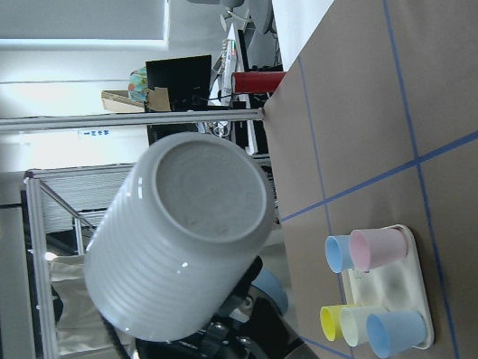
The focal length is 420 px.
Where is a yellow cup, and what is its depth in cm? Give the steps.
Pixel: (329, 312)
Edge pixels: (336, 305), (336, 338)
Size in the image = 338 − 305 = 33 px
Physical size ≈ 7.2 cm
Depth = focal length × physical size ÷ size in the image = 420 × 7.2 ÷ 33 = 91.6 cm
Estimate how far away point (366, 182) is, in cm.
86.5
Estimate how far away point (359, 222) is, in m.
0.92
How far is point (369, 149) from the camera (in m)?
0.84
